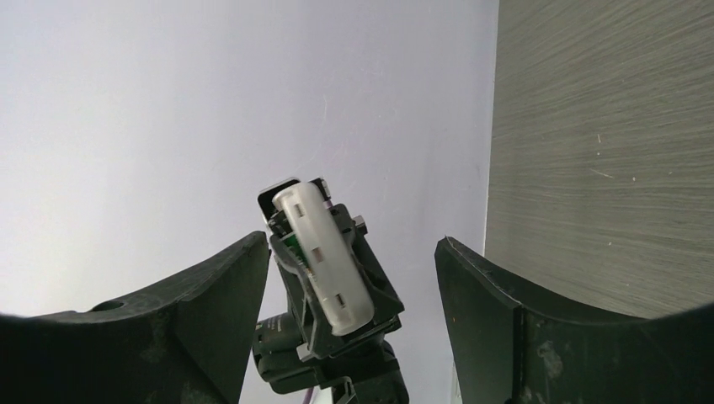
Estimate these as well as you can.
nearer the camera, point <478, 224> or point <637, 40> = point <637, 40>
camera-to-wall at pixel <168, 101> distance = 63.9 cm
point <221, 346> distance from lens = 10.0 cm
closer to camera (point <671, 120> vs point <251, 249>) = point <251, 249>
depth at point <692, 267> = 30.7 cm
